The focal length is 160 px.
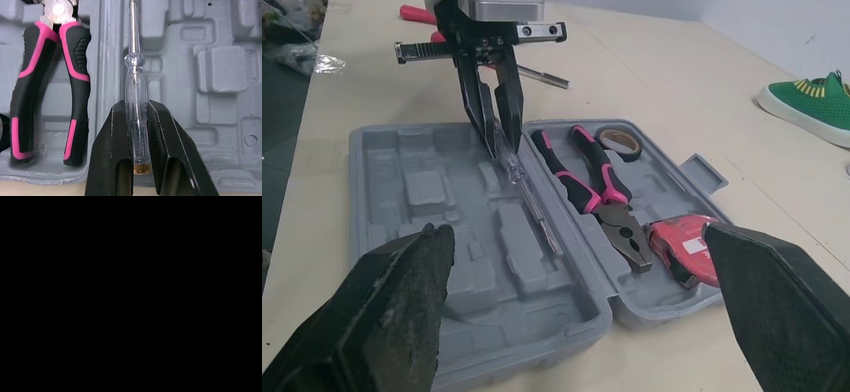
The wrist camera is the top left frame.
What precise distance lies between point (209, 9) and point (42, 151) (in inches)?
6.55

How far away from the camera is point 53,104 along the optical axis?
4.84 inches

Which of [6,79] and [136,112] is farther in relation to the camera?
[6,79]

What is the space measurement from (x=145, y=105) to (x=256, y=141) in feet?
0.29

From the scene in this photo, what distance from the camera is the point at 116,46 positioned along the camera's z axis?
10.6 centimetres

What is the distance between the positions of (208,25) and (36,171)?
16.2 cm

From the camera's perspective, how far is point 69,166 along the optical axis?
0.358 feet

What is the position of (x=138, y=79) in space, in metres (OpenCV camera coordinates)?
(0.005, -0.011, 0.098)

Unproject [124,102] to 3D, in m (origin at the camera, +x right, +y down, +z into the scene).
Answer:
(-0.004, 0.003, 0.093)

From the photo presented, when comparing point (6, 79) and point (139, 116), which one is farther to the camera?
point (6, 79)

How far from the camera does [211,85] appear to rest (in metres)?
0.10

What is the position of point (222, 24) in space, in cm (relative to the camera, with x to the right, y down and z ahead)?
(7.0, -5.6, 12.1)

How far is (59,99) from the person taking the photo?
12.2 centimetres

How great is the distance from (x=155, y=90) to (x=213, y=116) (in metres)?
0.05

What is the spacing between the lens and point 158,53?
0.12 metres

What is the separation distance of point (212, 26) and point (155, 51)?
4.8cm

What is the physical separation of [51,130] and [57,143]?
0.036 ft

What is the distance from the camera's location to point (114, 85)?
0.10 m

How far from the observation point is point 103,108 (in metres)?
0.10

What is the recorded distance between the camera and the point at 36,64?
0.364 ft
